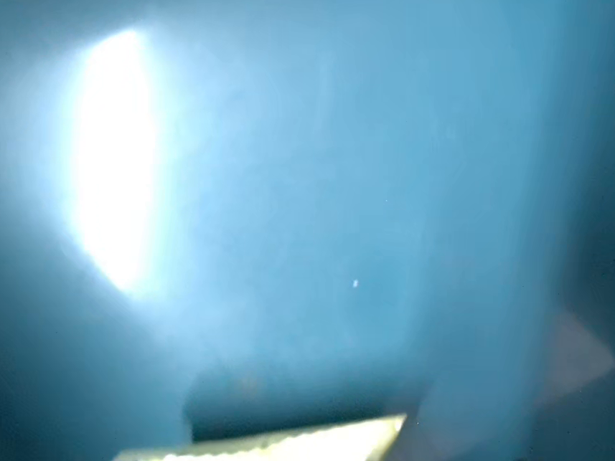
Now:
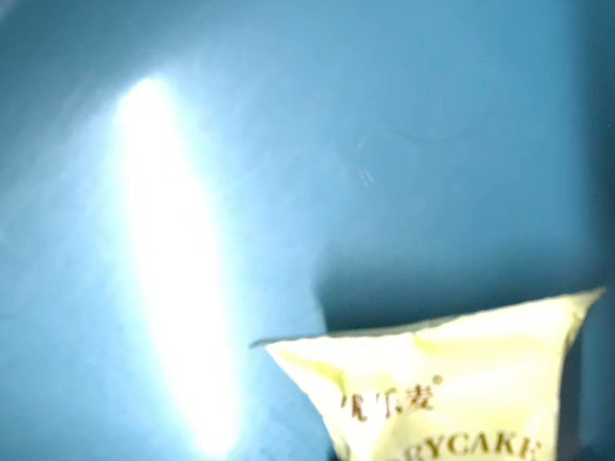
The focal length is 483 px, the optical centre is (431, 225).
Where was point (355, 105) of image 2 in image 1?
[425, 101]
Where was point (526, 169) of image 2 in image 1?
[540, 194]
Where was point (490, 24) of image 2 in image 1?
[546, 73]
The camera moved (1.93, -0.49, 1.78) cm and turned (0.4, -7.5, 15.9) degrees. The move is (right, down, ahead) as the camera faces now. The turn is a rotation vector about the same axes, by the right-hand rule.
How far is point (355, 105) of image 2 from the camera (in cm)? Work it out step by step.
In image 1: (425, 101)
Lens distortion: small, but non-square pixels can throw off triangulation
Depth ≈ 8.7 cm
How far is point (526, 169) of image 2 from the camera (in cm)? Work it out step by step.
In image 1: (540, 194)
Lens distortion: small
With the camera's turn undone = (540, 194) rotated by (-0.4, 7.5, -15.9) degrees = (595, 158)
Parallax in x = 595 - 526 = 69 px
Pixels from centre = 595 - 431 = 164 px
Depth = (focal length · move right - pixels from centre · move ahead) / parallax = (483 · 1.93 - 164 · 1.78) / 69 = (932.19 - 291.92) / 69 = 640.27 / 69 = 9.3 cm
